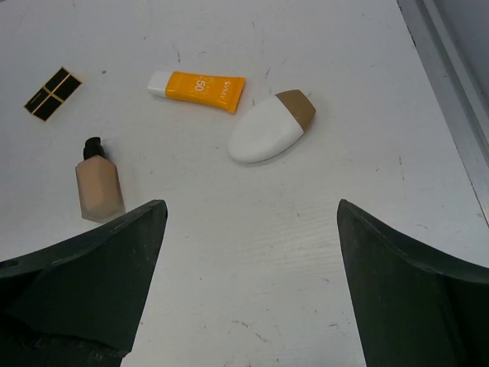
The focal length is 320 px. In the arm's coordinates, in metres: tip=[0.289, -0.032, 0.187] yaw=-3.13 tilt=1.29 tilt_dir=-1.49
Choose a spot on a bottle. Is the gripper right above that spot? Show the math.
Bottle: pixel (98, 187)
Where the gripper would land: (299, 258)
Gap right in the picture ≈ -0.209 m
Gap up in the picture ≈ 0.075 m
Picture right, in the arm's axes = (cos(yaw), sin(yaw)) = (cos(-3.13), sin(-3.13)) = (-1.000, -0.012)
Picture up, in the arm's axes = (-sin(yaw), cos(yaw)) = (0.012, -1.000)
Move = gap right × picture right + gap up × picture up = -0.209 × (-1.000, -0.012) + 0.075 × (0.012, -1.000) = (0.210, -0.072) m
Target = tip + move = (0.289, -0.032) + (0.210, -0.072) = (0.499, -0.104) m
Distance to move = √(0.210² + (-0.072)²) = 0.222 m
Lined up (within 0.02 m)? 0.222 ≥ 0.02, so no
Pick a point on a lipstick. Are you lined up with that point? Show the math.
Lipstick: pixel (54, 93)
Where the gripper would land: (299, 258)
Gap right in the picture ≈ -0.315 m
Gap up in the picture ≈ 0.217 m
Picture right, in the arm's axes = (cos(yaw), sin(yaw)) = (cos(-3.13), sin(-3.13)) = (-1.000, -0.012)
Picture up, in the arm's axes = (-sin(yaw), cos(yaw)) = (0.012, -1.000)
Move = gap right × picture right + gap up × picture up = -0.315 × (-1.000, -0.012) + 0.217 × (0.012, -1.000) = (0.318, -0.213) m
Target = tip + move = (0.289, -0.032) + (0.318, -0.213) = (0.607, -0.245) m
Distance to move = √(0.318² + (-0.213)²) = 0.383 m
Lined up (within 0.02 m)? 0.383 ≥ 0.02, so no
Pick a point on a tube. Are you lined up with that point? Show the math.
Tube: pixel (198, 91)
Where the gripper would land: (299, 258)
Gap right in the picture ≈ -0.107 m
Gap up in the picture ≈ 0.187 m
Picture right, in the arm's axes = (cos(yaw), sin(yaw)) = (cos(-3.13), sin(-3.13)) = (-1.000, -0.012)
Picture up, in the arm's axes = (-sin(yaw), cos(yaw)) = (0.012, -1.000)
Move = gap right × picture right + gap up × picture up = -0.107 × (-1.000, -0.012) + 0.187 × (0.012, -1.000) = (0.109, -0.186) m
Target = tip + move = (0.289, -0.032) + (0.109, -0.186) = (0.398, -0.218) m
Distance to move = √(0.109² + (-0.186)²) = 0.216 m
Lined up (within 0.02 m)? 0.216 ≥ 0.02, so no
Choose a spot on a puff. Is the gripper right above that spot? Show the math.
Puff: pixel (268, 127)
Where the gripper would land: (299, 258)
Gap right in the picture ≈ -0.023 m
Gap up in the picture ≈ 0.126 m
Picture right, in the arm's axes = (cos(yaw), sin(yaw)) = (cos(-3.13), sin(-3.13)) = (-1.000, -0.012)
Picture up, in the arm's axes = (-sin(yaw), cos(yaw)) = (0.012, -1.000)
Move = gap right × picture right + gap up × picture up = -0.023 × (-1.000, -0.012) + 0.126 × (0.012, -1.000) = (0.025, -0.126) m
Target = tip + move = (0.289, -0.032) + (0.025, -0.126) = (0.314, -0.158) m
Distance to move = √(0.025² + (-0.126)²) = 0.128 m
Lined up (within 0.02 m)? 0.128 ≥ 0.02, so no
